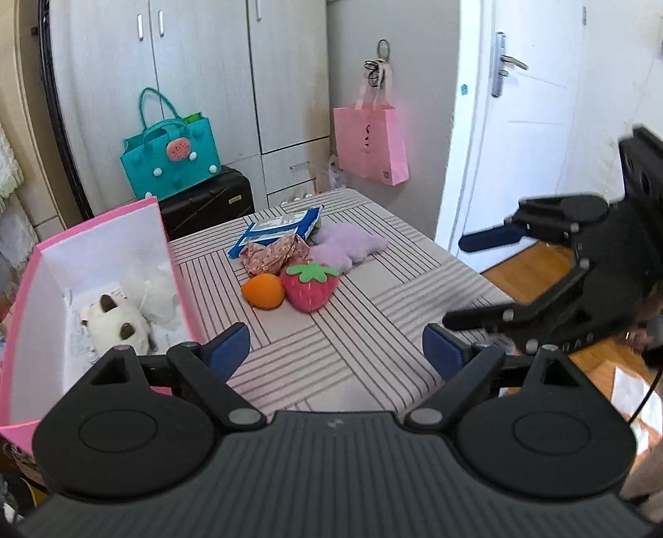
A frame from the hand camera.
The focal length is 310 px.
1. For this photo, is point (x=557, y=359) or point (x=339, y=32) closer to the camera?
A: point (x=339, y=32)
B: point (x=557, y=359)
B
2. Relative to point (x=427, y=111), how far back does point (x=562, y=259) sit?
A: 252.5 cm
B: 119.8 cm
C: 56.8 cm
C
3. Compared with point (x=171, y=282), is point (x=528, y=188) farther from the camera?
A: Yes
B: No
A
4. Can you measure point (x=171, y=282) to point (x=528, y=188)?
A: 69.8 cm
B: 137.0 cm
B
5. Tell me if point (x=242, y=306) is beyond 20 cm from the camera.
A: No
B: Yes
B
